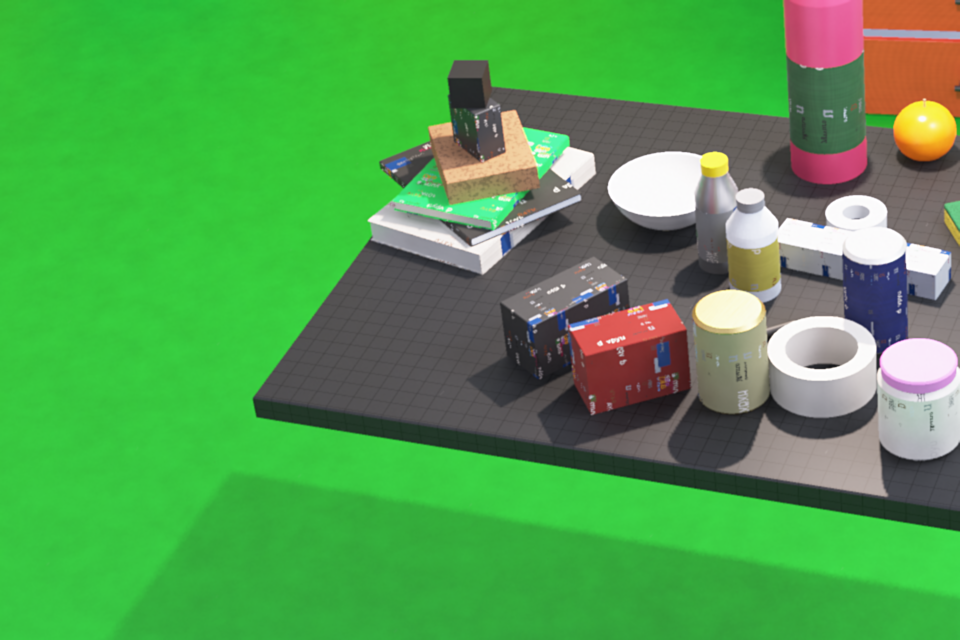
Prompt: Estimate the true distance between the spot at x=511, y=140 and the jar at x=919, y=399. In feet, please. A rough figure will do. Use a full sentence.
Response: In the real scene, the spot at x=511, y=140 and the jar at x=919, y=399 are separated by 2 ft, point to point.

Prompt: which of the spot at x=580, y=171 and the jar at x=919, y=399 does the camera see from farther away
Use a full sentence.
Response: In this photo, of the spot at x=580, y=171 and the jar at x=919, y=399, the more distant one is the spot at x=580, y=171.

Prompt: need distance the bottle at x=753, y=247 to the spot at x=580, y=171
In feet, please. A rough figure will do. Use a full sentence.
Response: The estimated distance from the spot at x=580, y=171 to the bottle at x=753, y=247 is 1 ft.

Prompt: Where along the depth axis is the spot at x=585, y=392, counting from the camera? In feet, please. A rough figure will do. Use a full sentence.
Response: The z-distance from the camera to the spot at x=585, y=392 is 9 ft.

